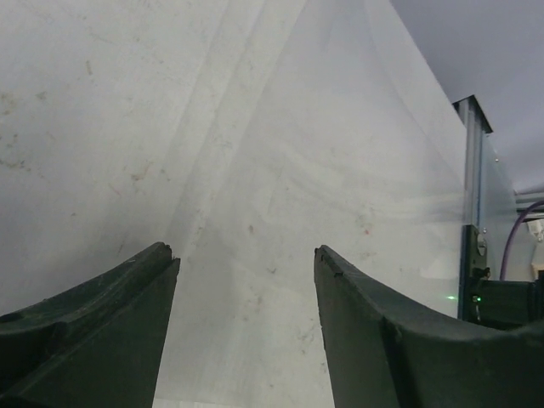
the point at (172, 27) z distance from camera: 189 millimeters
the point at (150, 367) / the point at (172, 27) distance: 163 millimeters
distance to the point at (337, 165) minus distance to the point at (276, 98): 43 millimeters
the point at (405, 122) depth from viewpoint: 389 millimeters
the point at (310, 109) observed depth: 270 millimeters
